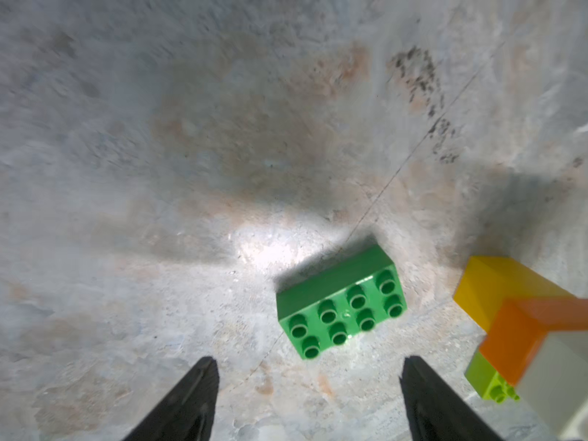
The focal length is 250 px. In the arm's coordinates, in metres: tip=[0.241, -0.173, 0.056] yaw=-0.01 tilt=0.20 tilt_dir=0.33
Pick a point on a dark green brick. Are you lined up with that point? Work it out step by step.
Dark green brick: pixel (340, 304)
Where the gripper would land: (299, 310)
Error right in the image ≈ 0.021 m
Error up in the image ≈ 0.000 m
Image right, in the arm's axes = (cos(yaw), sin(yaw)) = (cos(-0.01), sin(-0.01)) = (1.000, -0.010)
Image up, in the arm's axes = (-sin(yaw), cos(yaw)) = (0.010, 1.000)
Move = error right × image right + error up × image up = 0.021 × (1.000, -0.010) + 0.000 × (0.010, 1.000) = (0.021, 0.000) m
Goal = tip + move = (0.241, -0.173) + (0.021, 0.000) = (0.262, -0.173) m
Distance to move = √(0.021² + 0.000²) = 0.021 m
Lined up (within 0.02 m)? 0.021 ≥ 0.02, so no
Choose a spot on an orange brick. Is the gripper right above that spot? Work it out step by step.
Orange brick: pixel (526, 317)
Where the gripper would land: (299, 310)
Error right in the image ≈ 0.093 m
Error up in the image ≈ 0.009 m (measured in the arm's xy plane; from this camera angle, the point appears below the landing spot)
Image right, in the arm's axes = (cos(yaw), sin(yaw)) = (cos(-0.01), sin(-0.01)) = (1.000, -0.010)
Image up, in the arm's axes = (-sin(yaw), cos(yaw)) = (0.010, 1.000)
Move = error right × image right + error up × image up = 0.093 × (1.000, -0.010) + 0.009 × (0.010, 1.000) = (0.093, 0.008) m
Goal = tip + move = (0.241, -0.173) + (0.093, 0.008) = (0.334, -0.165) m
Distance to move = √(0.093² + 0.008²) = 0.093 m
Lined up (within 0.02 m)? 0.093 ≥ 0.02, so no
